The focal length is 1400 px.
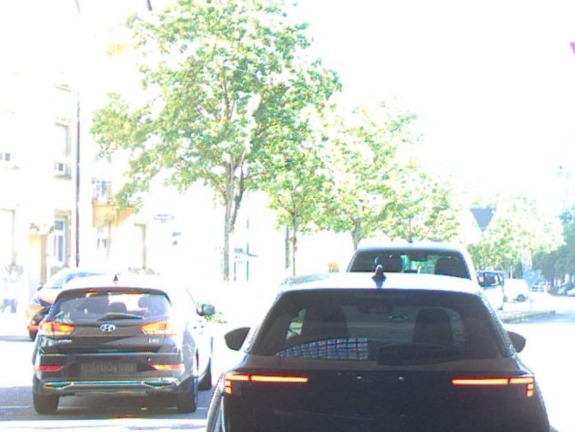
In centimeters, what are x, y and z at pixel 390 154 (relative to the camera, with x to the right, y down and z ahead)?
(535, -304, 7274)

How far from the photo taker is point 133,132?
2051 inches

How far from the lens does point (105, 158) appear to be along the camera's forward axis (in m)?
51.8

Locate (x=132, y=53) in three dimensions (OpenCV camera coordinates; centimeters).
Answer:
(-581, -586, 5397)

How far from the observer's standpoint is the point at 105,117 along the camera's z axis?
52.6m

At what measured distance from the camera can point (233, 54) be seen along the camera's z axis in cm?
5074

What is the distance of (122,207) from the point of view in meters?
54.0

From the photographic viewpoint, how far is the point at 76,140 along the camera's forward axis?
57267mm

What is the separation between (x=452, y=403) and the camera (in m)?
6.47

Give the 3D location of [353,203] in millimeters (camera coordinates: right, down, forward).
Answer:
(3105, -551, 65475)

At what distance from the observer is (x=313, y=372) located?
21.1ft

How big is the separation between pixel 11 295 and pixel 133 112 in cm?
783

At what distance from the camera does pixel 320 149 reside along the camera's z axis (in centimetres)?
5338
